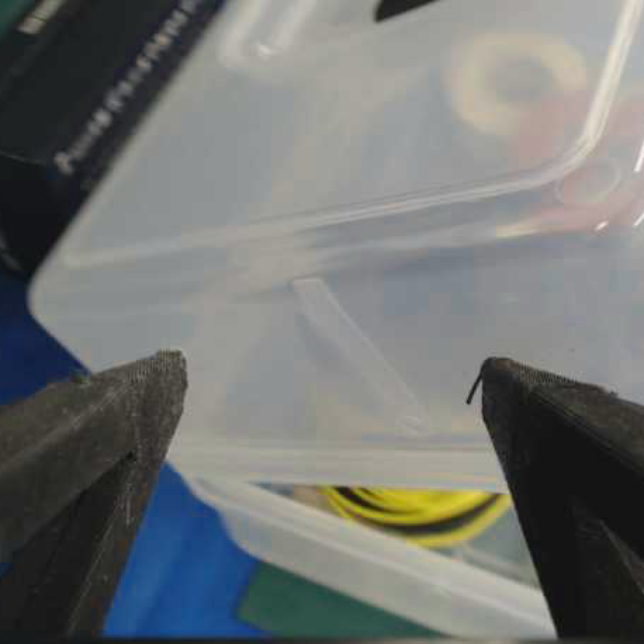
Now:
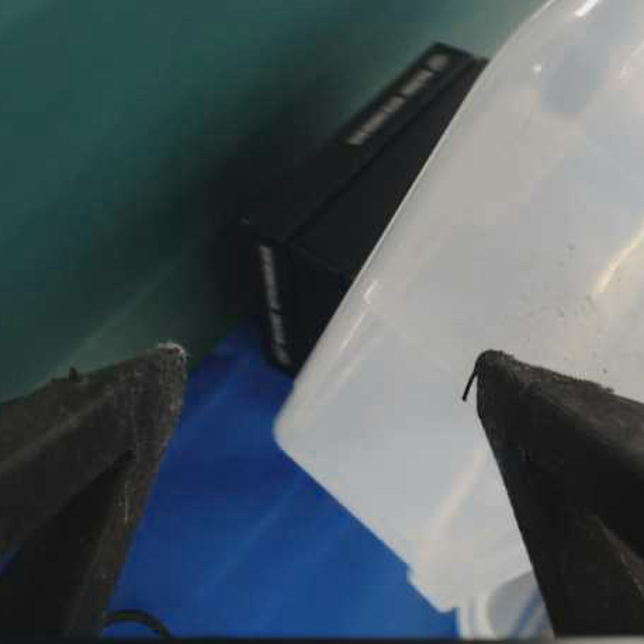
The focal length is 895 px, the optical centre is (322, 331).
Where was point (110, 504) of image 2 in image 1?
on the gripper
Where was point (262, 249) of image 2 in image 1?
out of view
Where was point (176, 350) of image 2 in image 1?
on the gripper
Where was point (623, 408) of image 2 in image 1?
on the gripper
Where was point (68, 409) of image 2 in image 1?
on the gripper
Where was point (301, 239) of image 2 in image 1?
out of view
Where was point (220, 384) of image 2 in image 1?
out of view
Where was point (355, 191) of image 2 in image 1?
[33, 81]
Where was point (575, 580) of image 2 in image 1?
on the gripper
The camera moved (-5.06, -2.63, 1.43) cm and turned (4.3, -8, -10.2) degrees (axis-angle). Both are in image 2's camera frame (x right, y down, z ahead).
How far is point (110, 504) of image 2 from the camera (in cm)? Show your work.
Match in image 1: it moves with the camera, so can't triangulate
Depth ~ 13.6 cm
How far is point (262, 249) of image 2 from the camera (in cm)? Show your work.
Match in image 1: out of view, so can't triangulate
Depth ~ 29.4 cm
